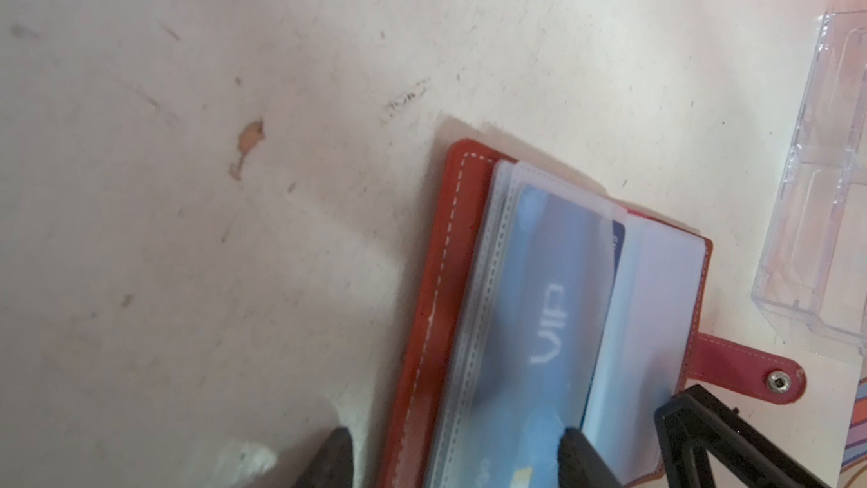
Q1. How far must the fingertips go to be at the red card holder located at <724, 363>, in centimeters?
A1. 15.6 cm from the fingertips.

Q2. To get my fingers lined up with the blue credit card located at <562, 256>, which way and how far do I move sideways, in centimeters?
A2. Should be 2.9 cm to the right.

Q3. How far is the blue credit card located at <562, 256> from where the picture was taken, in centimeters?
A3. About 11.8 cm.

Q4. Which way, up or down in the wrist camera picture, should the jaws move so they point straight at the blue credit card located at <562, 256>?
A4. Move the hand up.

